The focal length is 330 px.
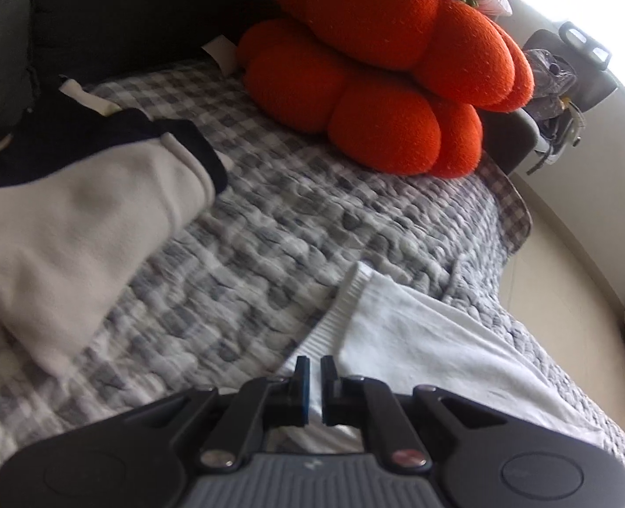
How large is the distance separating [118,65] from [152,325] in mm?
352

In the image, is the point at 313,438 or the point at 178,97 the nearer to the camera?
the point at 313,438

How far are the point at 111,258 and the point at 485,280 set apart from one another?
1.371ft

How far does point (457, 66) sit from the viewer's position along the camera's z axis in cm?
26.6

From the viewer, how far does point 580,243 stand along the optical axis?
162.6cm

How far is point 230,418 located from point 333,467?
0.031 m

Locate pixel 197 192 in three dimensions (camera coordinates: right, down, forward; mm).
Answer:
(-76, -42, 206)

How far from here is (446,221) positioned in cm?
35.4

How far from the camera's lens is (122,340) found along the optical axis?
0.163 metres

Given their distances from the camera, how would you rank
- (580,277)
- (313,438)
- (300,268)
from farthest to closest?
1. (580,277)
2. (300,268)
3. (313,438)

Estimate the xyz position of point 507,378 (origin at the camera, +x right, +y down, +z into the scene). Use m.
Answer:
(0.153, 0.093, 0.209)

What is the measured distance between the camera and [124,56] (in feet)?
1.020

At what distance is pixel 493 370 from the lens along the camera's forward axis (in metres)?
0.208

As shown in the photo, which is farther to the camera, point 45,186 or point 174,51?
point 174,51

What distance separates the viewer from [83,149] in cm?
18.5

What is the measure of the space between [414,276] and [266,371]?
14.7 cm

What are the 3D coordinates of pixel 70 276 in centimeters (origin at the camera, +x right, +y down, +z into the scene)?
(-12.4, 0.8, 13.5)

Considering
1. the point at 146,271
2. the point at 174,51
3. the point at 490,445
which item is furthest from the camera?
the point at 174,51

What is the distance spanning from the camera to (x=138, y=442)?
0.057m

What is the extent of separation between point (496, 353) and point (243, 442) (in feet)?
0.743

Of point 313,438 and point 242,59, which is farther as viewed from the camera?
point 242,59

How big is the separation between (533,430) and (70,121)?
1.028 ft

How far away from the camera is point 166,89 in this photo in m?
0.320
